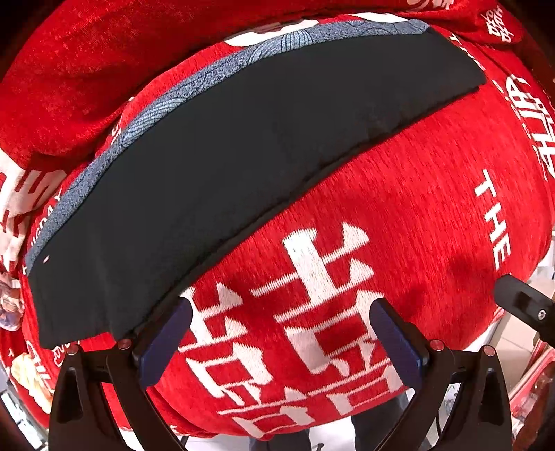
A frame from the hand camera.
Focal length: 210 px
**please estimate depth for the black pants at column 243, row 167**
approx. 15.0 cm

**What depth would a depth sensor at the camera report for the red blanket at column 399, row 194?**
approx. 14.2 cm

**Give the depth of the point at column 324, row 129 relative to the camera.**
approx. 14.5 cm

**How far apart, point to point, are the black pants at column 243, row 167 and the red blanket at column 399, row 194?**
approx. 12.0 cm

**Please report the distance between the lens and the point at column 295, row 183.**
approx. 14.7 cm

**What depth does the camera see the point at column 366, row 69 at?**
approx. 14.3 cm

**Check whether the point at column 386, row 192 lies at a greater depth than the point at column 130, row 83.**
no

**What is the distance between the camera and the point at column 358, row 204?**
approx. 14.5 cm

